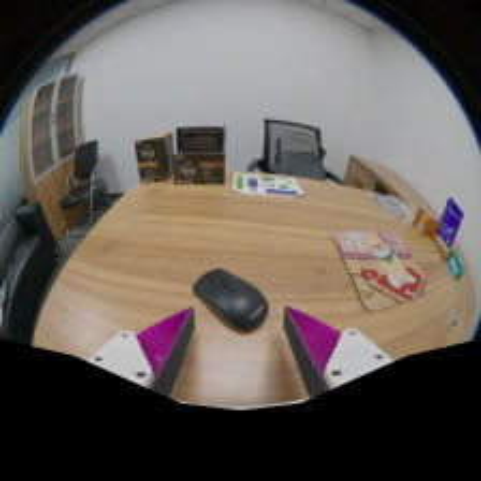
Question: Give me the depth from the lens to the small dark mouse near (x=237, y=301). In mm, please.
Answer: 220

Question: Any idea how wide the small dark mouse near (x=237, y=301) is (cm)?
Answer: 5.5

